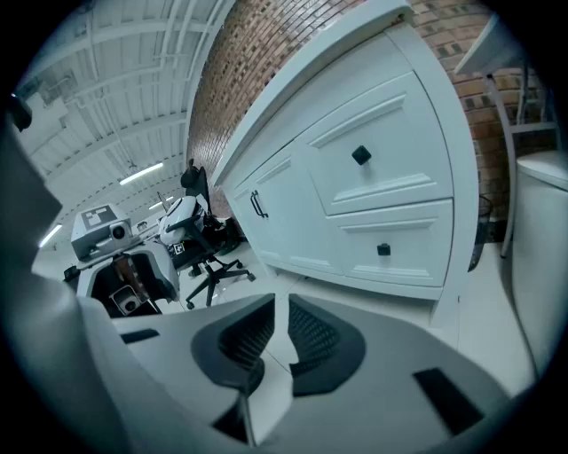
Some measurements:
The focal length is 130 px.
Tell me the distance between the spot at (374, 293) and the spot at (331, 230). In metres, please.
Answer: Approx. 0.399 m
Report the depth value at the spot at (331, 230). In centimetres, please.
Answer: Approx. 36.9 cm
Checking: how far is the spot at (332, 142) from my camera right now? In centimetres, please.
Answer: Approx. 24.8 cm
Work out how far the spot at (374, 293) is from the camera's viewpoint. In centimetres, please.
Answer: Approx. 47.8 cm
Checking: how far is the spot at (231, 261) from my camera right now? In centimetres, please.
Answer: Approx. 163.4 cm
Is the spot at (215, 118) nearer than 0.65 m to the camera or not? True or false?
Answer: False
